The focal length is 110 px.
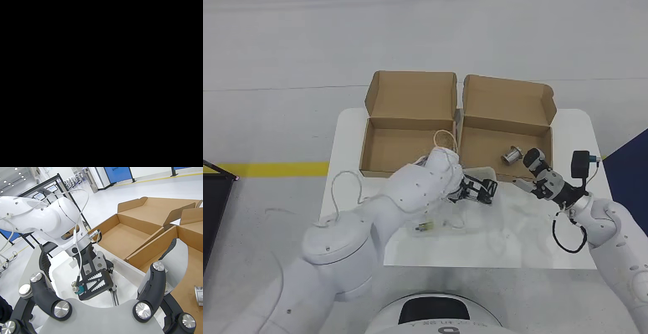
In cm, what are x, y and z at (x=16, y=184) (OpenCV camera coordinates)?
(-387.4, -294.1, 461.7)

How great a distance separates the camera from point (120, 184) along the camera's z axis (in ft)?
13.408

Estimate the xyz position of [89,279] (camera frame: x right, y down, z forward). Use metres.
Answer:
(-0.026, 0.056, 0.226)

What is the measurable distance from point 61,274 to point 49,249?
3.289 feet

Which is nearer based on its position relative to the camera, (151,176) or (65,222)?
(65,222)

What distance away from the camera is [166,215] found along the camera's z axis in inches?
17.55

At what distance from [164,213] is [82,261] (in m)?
0.424

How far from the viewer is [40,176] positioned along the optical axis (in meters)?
4.604

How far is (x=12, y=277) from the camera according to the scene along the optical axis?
223.8 centimetres

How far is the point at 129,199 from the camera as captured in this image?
8.491 feet

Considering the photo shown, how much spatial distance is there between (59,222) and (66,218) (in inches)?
0.72

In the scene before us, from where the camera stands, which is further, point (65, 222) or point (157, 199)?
point (157, 199)

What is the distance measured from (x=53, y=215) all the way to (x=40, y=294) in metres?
0.204

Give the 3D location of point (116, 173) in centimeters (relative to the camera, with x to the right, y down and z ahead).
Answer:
(51.3, -285.8, 373.8)

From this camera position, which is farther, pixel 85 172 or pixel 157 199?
pixel 85 172

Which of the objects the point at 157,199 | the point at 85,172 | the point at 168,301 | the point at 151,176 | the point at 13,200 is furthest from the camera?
the point at 85,172

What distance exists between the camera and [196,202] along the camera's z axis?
391mm

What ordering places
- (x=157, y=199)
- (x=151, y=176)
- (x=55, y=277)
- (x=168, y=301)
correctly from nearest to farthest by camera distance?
(x=168, y=301)
(x=55, y=277)
(x=157, y=199)
(x=151, y=176)

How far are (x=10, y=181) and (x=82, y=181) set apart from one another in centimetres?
317.7

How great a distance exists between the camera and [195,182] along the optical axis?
180.9 cm

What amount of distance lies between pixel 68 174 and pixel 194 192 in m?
4.965

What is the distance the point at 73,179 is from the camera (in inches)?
181.04

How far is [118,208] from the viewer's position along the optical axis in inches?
24.29
